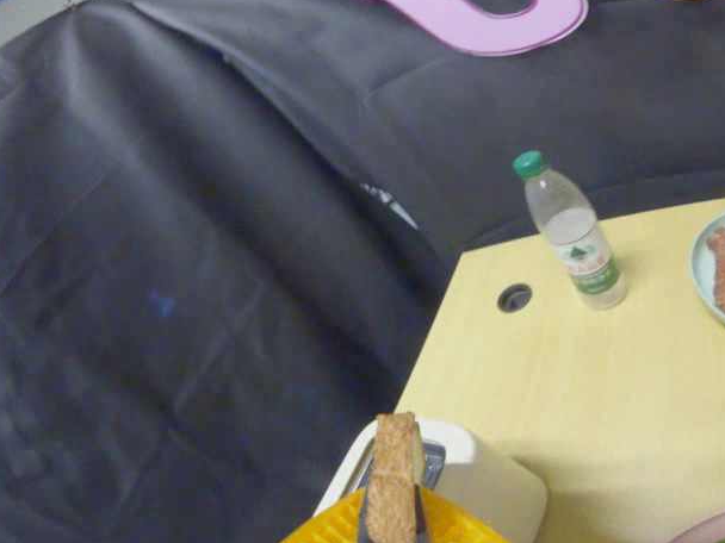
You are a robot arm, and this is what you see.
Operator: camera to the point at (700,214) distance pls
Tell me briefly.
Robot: Close to 388 millimeters.
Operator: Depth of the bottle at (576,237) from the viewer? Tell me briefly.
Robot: It's roughly 360 millimeters from the lens.
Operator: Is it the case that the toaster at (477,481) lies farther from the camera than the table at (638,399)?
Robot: no
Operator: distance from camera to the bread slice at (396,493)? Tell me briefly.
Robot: Around 104 millimeters.
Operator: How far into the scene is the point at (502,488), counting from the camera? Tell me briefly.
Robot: Close to 219 millimeters.
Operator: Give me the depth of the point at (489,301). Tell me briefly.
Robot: It's about 587 millimeters away.
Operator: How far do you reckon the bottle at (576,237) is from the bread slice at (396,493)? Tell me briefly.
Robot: Looks like 354 millimeters.
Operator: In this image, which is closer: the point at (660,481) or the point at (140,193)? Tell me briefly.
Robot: The point at (660,481) is closer to the camera.
